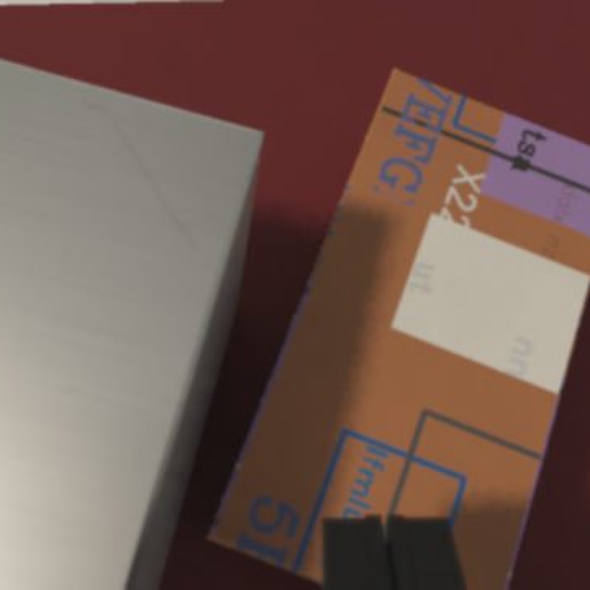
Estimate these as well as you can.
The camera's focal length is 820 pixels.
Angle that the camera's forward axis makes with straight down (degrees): 18
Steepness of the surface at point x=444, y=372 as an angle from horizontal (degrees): 0
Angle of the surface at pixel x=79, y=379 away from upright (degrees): 90
